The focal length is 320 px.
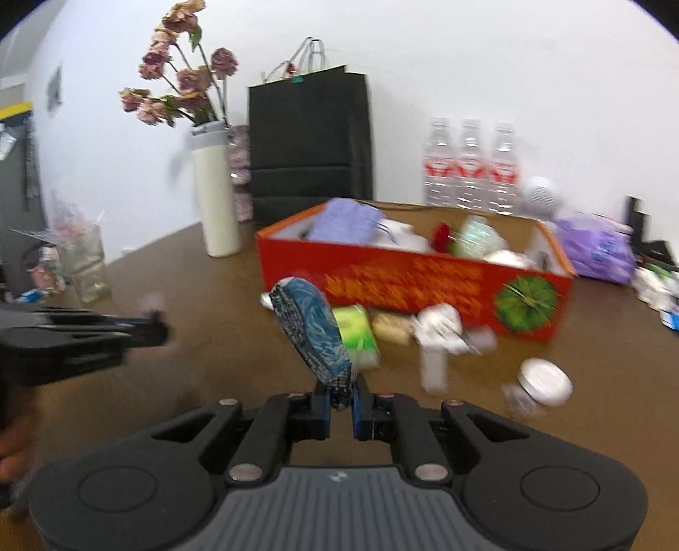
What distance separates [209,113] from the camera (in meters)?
0.586

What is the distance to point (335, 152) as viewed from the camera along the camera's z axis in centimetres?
53.7

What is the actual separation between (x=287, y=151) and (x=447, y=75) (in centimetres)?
36.3

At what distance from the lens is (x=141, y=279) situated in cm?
44.7

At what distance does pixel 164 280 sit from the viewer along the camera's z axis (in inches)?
17.02

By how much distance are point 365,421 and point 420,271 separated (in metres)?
0.204

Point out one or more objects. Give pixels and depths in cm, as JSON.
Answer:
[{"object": "red cardboard box", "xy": [408, 281], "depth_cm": 28.4}, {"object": "blue patterned pouch", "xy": [312, 329], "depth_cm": 10.4}, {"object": "tall cream flask", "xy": [214, 191], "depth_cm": 45.3}, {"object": "white jar", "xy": [546, 381], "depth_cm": 19.7}, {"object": "green tissue pack", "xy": [356, 333], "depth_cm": 25.2}]

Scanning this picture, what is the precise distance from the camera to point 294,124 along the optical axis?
0.547 metres

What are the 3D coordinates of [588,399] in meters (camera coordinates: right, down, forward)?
(0.196, 0.075, 0.184)

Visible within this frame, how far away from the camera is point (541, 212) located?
47.4 centimetres

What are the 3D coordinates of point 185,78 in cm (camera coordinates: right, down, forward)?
(-32.1, -46.8, 46.8)

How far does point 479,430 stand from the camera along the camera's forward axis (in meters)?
0.069

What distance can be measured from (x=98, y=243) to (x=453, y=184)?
62.9 centimetres

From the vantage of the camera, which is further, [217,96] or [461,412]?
[217,96]

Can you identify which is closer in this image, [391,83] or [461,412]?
[461,412]

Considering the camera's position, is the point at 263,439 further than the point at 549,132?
No

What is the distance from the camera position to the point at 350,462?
0.170 m

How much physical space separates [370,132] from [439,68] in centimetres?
21.0
